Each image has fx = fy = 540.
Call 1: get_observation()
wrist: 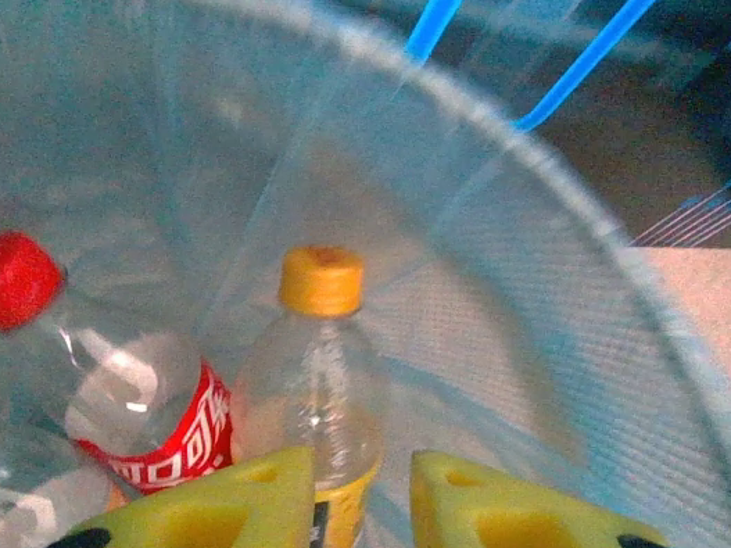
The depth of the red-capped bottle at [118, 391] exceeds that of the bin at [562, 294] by 4.0 cm.
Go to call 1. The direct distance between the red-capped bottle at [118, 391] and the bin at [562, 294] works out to 16.4 cm.
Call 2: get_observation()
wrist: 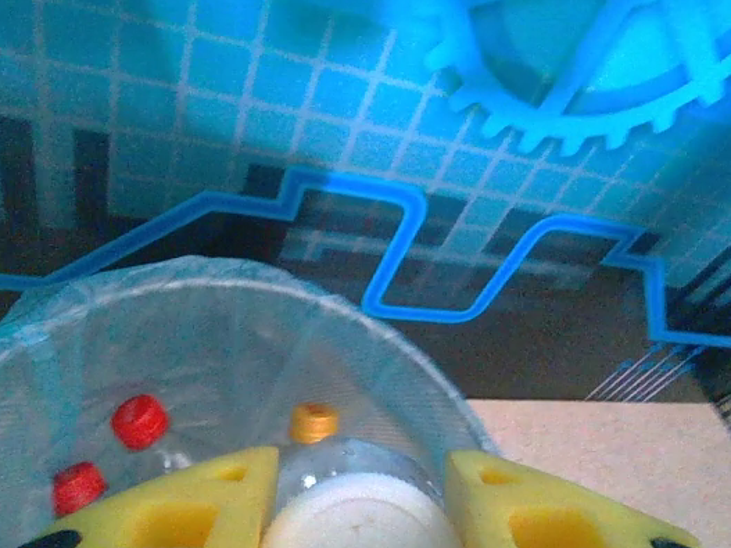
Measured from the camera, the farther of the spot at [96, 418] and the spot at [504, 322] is the spot at [504, 322].
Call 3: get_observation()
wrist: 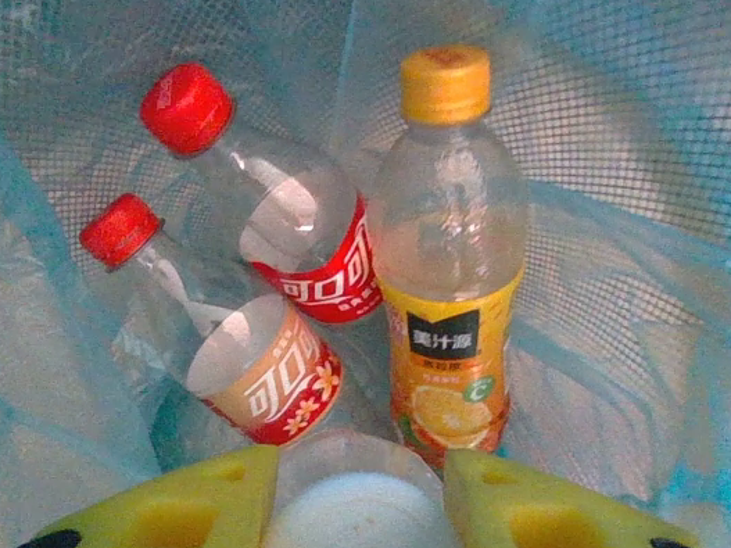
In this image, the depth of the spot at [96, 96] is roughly 18.1 cm.
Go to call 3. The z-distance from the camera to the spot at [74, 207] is 20.1 cm.
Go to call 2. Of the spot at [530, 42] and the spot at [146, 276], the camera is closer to the spot at [146, 276].
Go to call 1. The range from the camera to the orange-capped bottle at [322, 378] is 19.0 cm.
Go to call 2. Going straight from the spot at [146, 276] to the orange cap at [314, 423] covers 13.4 cm.
